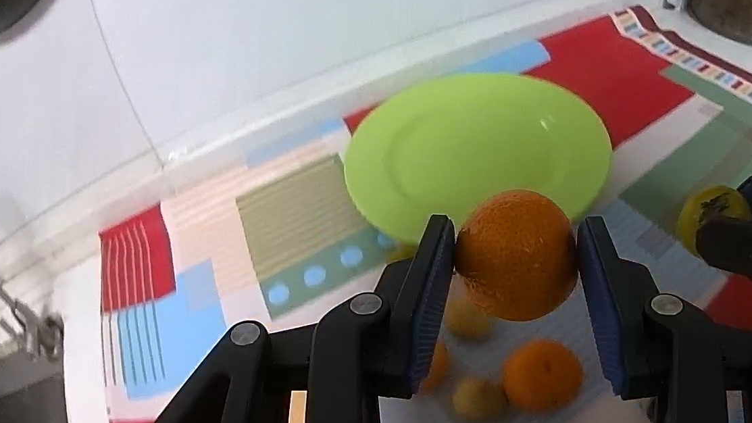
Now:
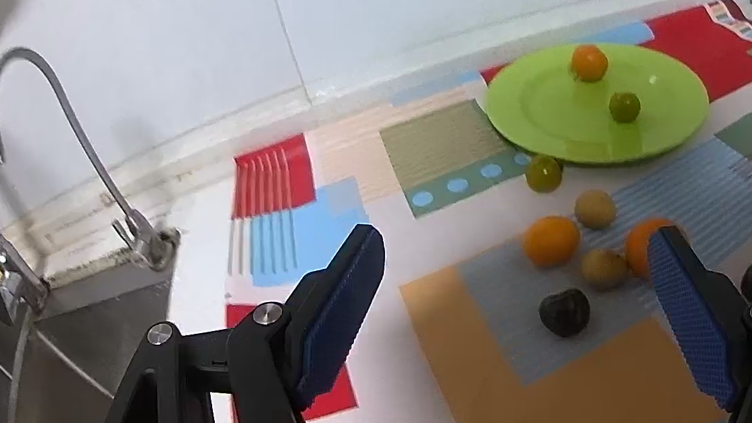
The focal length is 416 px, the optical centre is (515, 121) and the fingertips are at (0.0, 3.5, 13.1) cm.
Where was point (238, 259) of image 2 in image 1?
[110, 364]
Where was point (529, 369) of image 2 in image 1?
out of view
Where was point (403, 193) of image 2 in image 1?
[259, 286]
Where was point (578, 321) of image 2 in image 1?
out of view
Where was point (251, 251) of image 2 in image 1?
[122, 355]
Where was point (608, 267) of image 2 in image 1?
[482, 403]
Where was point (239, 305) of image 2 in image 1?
out of view
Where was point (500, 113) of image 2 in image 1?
[360, 179]
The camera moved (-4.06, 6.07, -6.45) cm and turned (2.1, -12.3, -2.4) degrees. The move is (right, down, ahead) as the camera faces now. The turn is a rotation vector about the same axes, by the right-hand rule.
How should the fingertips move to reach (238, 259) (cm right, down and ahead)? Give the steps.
In image 1: (110, 364)
Lens distortion: too large to triangulate
Estimated depth: about 26.3 cm
Right of the camera: about -22.0 cm
Down from the camera: about 10.9 cm
Offset = (right, down, depth) - fingertips = (-22.0, 10.9, 26.3) - (0.0, 3.5, 13.1) = (-22.0, 7.4, 13.2) cm
Between the fingers? no
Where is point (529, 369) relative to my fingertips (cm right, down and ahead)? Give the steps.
In image 1: out of view, so can't triangulate
Estimated depth: about 20.1 cm
Right of the camera: about 0.8 cm
Down from the camera: about 13.7 cm
Offset = (right, down, depth) - fingertips = (0.8, 13.7, 20.1) - (0.0, 3.5, 13.1) = (0.8, 10.2, 7.0) cm
Between the fingers? no
